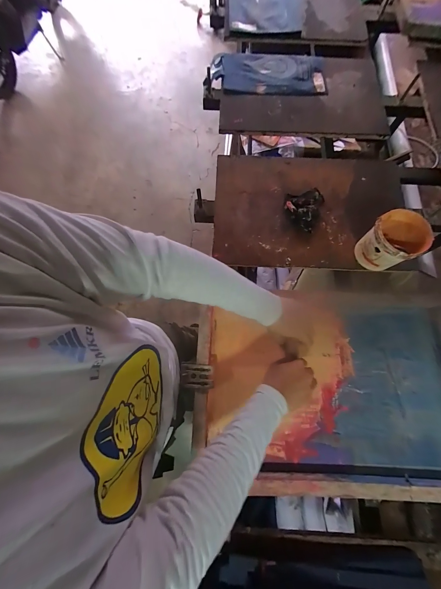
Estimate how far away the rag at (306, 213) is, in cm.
69.7
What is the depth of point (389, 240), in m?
0.546
